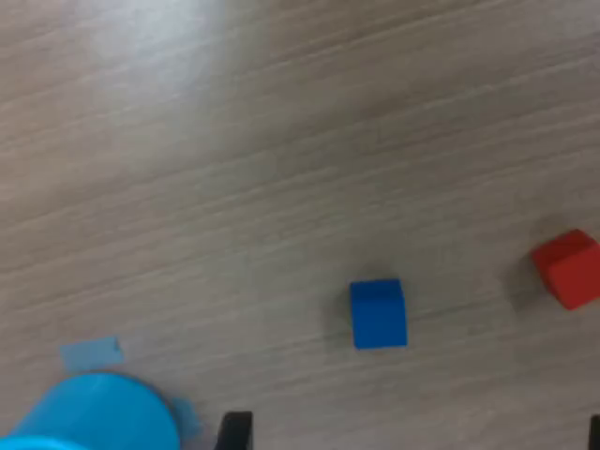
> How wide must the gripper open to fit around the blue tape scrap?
1.7 cm
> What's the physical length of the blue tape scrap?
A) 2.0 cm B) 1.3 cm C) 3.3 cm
C
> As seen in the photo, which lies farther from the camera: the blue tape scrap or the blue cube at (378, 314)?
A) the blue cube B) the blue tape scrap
B
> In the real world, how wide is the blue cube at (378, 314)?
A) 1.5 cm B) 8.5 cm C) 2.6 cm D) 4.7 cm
C
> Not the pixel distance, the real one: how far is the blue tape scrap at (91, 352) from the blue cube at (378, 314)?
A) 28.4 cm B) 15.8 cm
B
